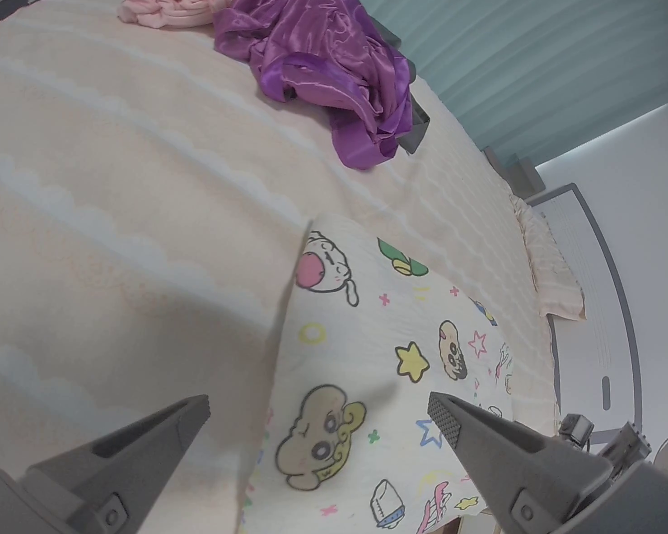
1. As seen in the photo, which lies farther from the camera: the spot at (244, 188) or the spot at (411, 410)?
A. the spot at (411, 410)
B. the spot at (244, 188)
B
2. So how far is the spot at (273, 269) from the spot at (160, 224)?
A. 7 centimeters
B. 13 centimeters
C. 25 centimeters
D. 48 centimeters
A
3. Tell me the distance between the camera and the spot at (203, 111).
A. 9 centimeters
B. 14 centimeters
B
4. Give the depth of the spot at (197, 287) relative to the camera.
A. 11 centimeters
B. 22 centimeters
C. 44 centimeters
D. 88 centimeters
A
